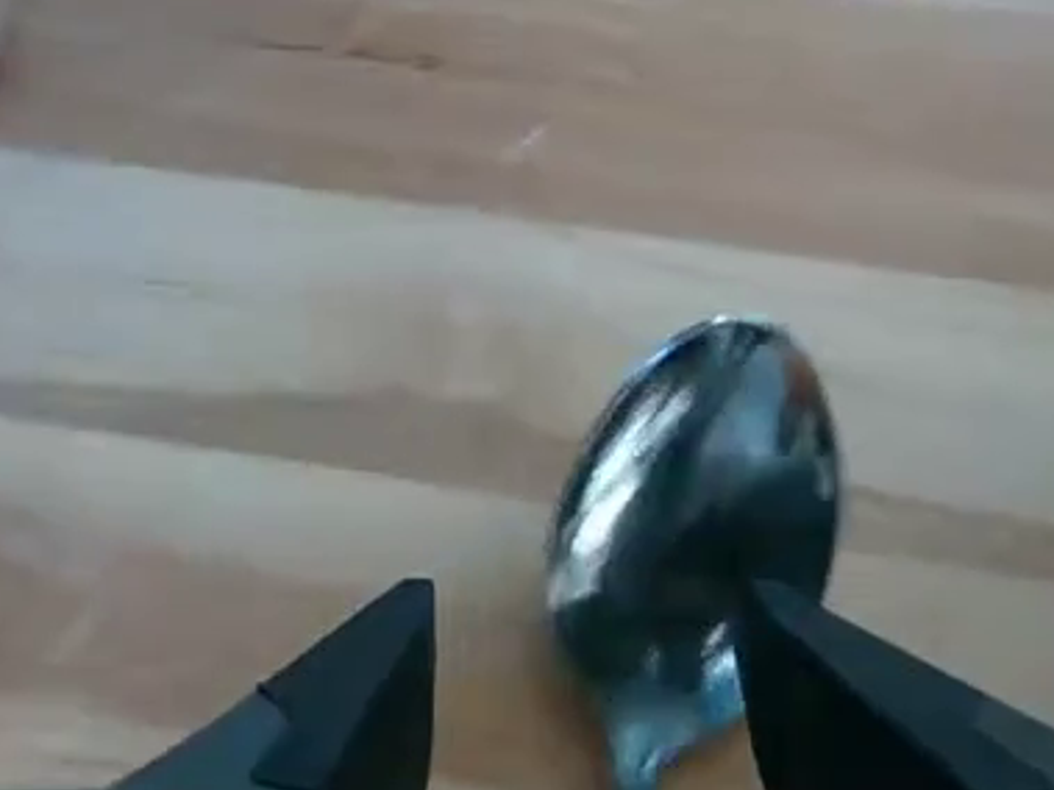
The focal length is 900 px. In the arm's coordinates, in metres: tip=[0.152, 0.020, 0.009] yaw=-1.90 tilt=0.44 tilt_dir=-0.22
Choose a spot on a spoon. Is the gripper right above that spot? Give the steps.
Spoon: at (704, 510)
Going straight down, the gripper lands at: (608, 614)
Offset right in the image ≈ 0.012 m
Offset up in the image ≈ 0.014 m
Image right, in the arm's axes = (cos(yaw), sin(yaw)) = (cos(-1.90), sin(-1.90)) = (-0.323, -0.946)
Image up, in the arm's axes = (-sin(yaw), cos(yaw)) = (0.946, -0.323)
Move = offset right × image right + offset up × image up = 0.012 × (-0.323, -0.946) + 0.014 × (0.946, -0.323) = (0.009, -0.016) m
Target = tip + move = (0.152, 0.020) + (0.009, -0.016) = (0.161, 0.004) m
Distance to move = √(0.009² + (-0.016)²) = 0.018 m
Lined up (within 0.02 m)? 0.018 < 0.02, so yes
